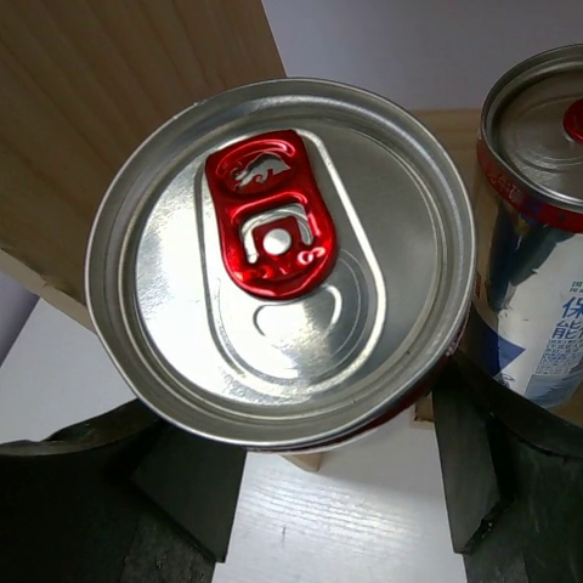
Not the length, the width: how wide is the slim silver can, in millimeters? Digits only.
70
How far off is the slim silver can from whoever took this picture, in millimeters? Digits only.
85
